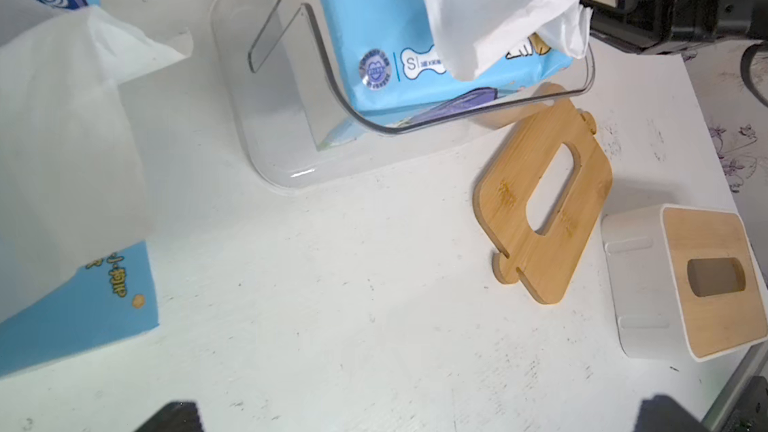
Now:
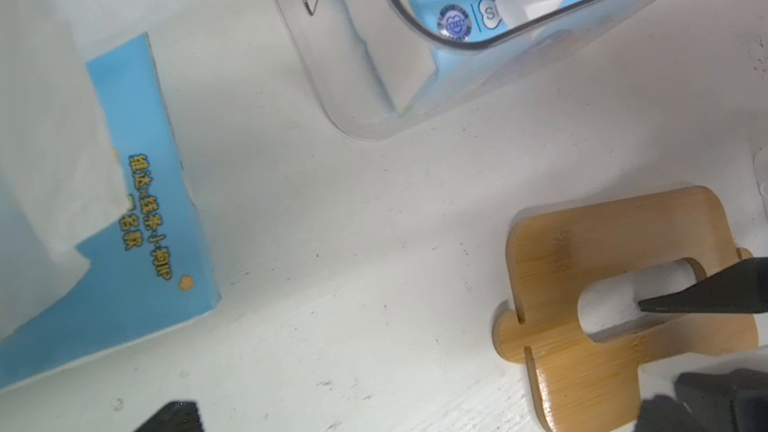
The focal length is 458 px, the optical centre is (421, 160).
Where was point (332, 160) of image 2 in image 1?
[260, 199]
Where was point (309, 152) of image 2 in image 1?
[240, 190]
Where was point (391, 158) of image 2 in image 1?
[313, 200]
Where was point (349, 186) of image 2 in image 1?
[273, 223]
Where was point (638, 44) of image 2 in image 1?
[521, 122]
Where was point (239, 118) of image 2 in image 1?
[177, 153]
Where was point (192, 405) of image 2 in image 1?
on the gripper
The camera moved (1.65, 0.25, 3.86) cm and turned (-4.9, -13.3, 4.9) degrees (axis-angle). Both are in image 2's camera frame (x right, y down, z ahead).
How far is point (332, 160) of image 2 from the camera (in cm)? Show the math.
Match in image 1: (260, 199)
Lens distortion: small
Without the rotation = (260, 199) rotated by (4.9, 13.3, -4.9) degrees = (375, 167)
Parallax in x = 375 - 332 = 43 px
Pixels from centre = 375 - 421 = -46 px
Depth = (focal length · move right - pixels from centre · move ahead) / parallax = (458 · 1.65 - (-46) · 3.86) / 43 = (755.7 - (-177.56)) / 43 = 933.26 / 43 = 21.7 cm
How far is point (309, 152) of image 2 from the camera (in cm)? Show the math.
Match in image 1: (240, 190)
Lens distortion: small
Without the rotation = (240, 190) rotated by (4.9, 13.3, -4.9) degrees = (356, 160)
Parallax in x = 356 - 309 = 47 px
Pixels from centre = 356 - 421 = -65 px
Depth = (focal length · move right - pixels from centre · move ahead) / parallax = (458 · 1.65 - (-65) · 3.86) / 47 = (755.7 - (-250.9)) / 47 = 1006.6 / 47 = 21.4 cm
